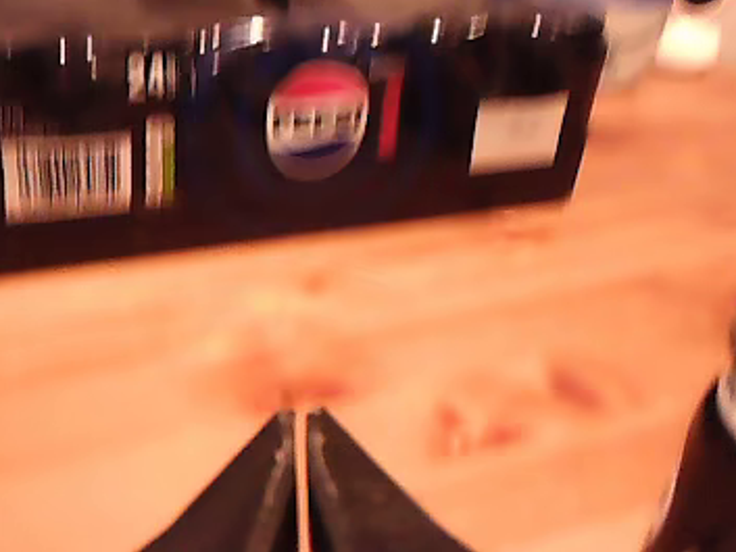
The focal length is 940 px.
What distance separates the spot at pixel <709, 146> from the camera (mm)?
728 mm, roughly.
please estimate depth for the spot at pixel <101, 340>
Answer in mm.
418 mm from the camera.
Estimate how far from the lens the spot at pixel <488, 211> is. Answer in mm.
Looks like 575 mm.
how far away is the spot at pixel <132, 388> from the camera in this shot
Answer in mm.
I'd say 394 mm.
